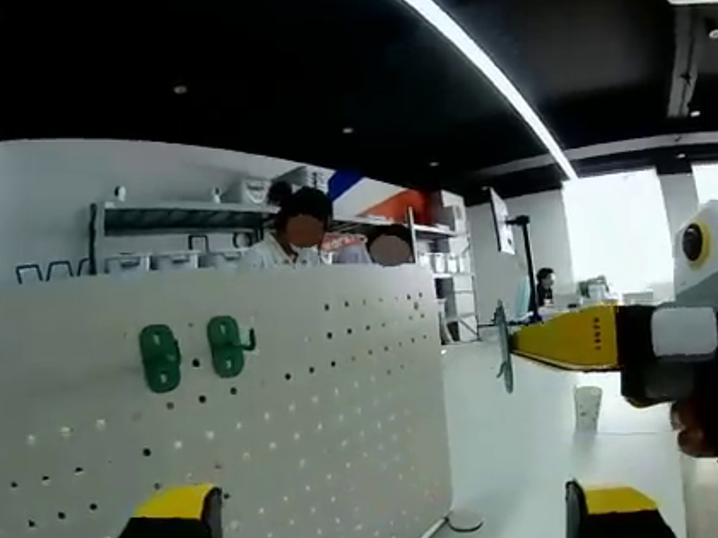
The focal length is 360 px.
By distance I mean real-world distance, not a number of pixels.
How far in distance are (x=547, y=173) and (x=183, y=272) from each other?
5783mm

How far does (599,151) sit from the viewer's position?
13.022ft

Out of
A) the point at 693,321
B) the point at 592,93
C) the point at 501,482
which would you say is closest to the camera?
the point at 693,321

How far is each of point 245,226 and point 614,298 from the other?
366.6cm

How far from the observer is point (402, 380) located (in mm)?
391

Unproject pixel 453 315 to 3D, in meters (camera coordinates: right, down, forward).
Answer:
(1.161, 0.555, 4.301)

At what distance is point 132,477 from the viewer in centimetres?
17.1

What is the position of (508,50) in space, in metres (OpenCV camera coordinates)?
(1.224, -1.966, 2.543)

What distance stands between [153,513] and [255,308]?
204 millimetres

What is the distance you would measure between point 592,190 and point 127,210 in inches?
225.56

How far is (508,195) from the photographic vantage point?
17.580 ft

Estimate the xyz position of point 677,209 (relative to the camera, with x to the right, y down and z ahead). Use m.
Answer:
(4.694, -1.130, 3.805)

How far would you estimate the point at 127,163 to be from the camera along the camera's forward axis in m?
2.319

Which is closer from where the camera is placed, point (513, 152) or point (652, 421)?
point (652, 421)

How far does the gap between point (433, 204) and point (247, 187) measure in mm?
2768

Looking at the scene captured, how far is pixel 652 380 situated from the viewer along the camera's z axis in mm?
117

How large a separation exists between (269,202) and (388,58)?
1.495 metres

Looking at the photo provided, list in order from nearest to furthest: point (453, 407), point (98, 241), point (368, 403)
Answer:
point (368, 403)
point (453, 407)
point (98, 241)

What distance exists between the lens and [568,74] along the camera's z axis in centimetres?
277.5

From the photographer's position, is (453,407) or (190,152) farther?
(190,152)

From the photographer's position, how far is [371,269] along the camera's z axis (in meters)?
0.375

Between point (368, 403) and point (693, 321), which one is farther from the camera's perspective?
point (368, 403)

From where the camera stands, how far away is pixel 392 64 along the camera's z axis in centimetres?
259.0
